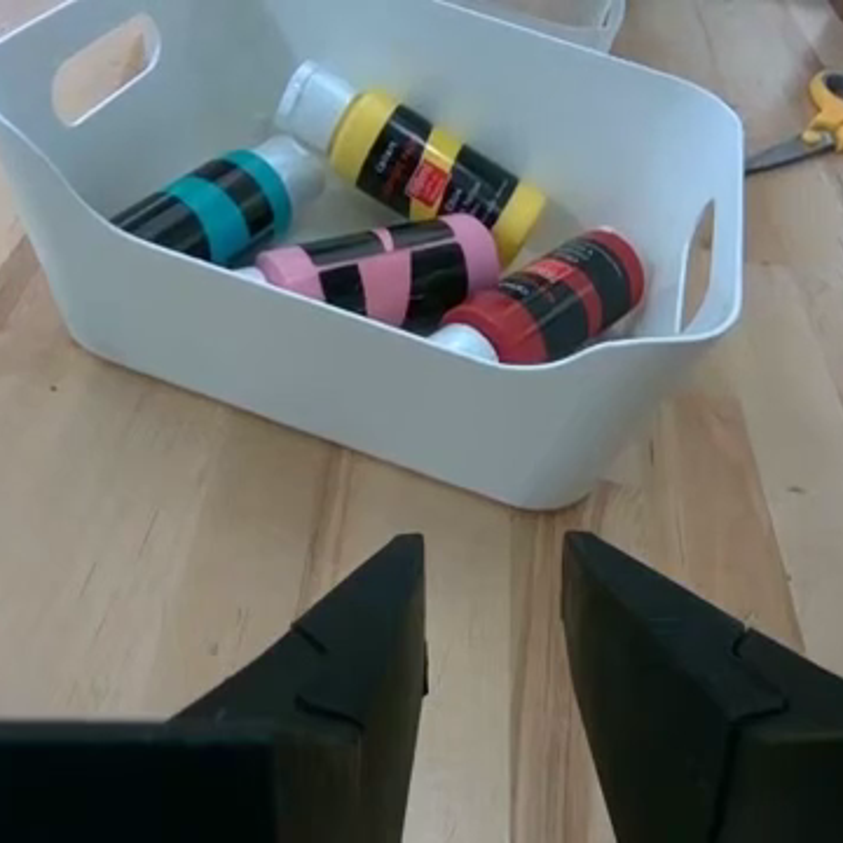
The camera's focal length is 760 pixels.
**Would moving the red bottle at (530, 319) a bit to the left, as the camera sees it, bring it sideways closer to the pink-purple bottle at (394, 272)?**
yes

**Reading the picture like a line of English text, which of the red bottle at (530, 319) or the pink-purple bottle at (394, 272) would you reach first?**
the pink-purple bottle

